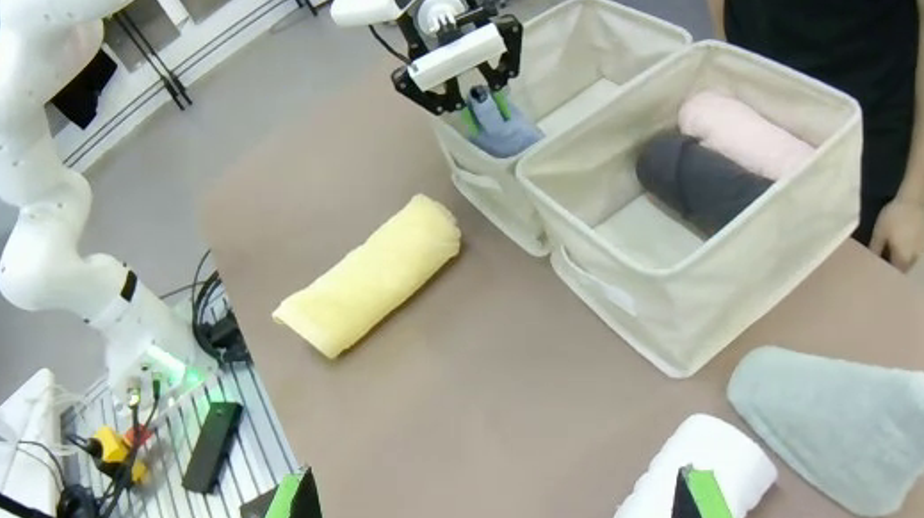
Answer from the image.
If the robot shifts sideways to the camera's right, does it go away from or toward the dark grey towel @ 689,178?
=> toward
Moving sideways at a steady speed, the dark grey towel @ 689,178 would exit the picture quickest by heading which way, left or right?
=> right
